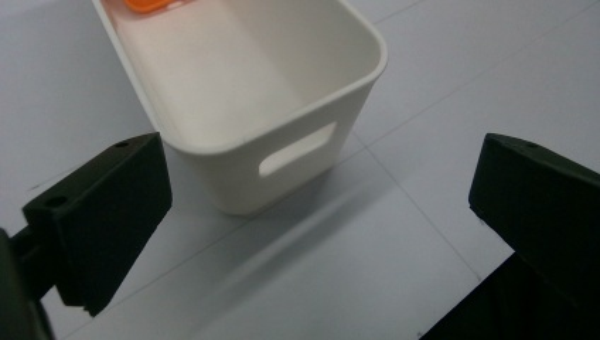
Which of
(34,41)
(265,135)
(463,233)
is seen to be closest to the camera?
(265,135)

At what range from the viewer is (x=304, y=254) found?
0.587ft

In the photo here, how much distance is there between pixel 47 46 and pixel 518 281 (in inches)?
14.61

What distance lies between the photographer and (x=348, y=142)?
214 mm

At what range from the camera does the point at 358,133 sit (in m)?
0.217

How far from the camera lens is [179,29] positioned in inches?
9.84

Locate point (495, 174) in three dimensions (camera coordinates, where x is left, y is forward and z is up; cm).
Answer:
(-5.1, 7.9, -0.1)

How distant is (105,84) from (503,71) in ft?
1.029

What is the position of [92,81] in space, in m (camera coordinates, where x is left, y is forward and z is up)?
(0.153, 0.226, 0.065)

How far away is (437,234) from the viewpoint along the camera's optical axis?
189mm

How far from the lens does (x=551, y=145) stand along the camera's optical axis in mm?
222

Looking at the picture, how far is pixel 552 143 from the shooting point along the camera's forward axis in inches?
8.76

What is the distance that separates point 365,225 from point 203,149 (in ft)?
0.400

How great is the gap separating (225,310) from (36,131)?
17.6cm

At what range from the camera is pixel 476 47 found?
0.857 ft

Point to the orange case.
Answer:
(145, 4)

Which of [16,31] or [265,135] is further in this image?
[16,31]

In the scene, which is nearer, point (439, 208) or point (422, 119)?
point (439, 208)
